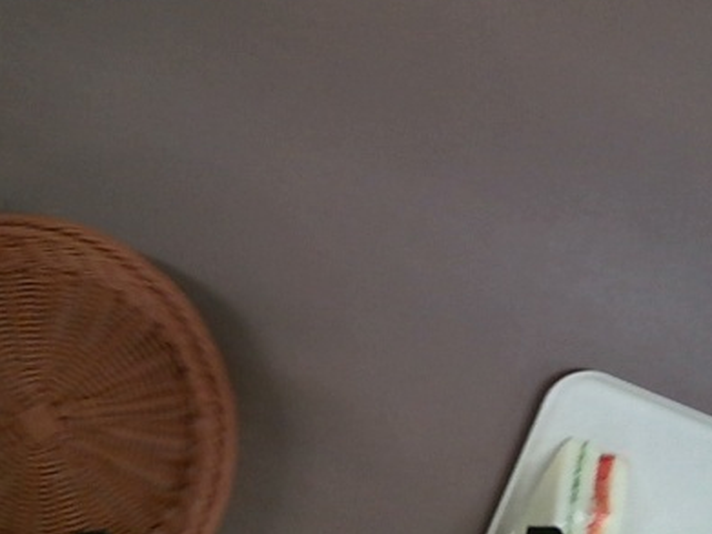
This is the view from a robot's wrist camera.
1. Point to the empty basket.
<2, 403>
2. How far from the sandwich at <578, 513> is the point at <59, 354>?
39.6 centimeters
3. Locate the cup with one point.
I'd need a view that shows the cup, and this one doesn't.
4. Where along the depth axis is the point at <152, 241>, counting from the camera?
52.7 centimeters
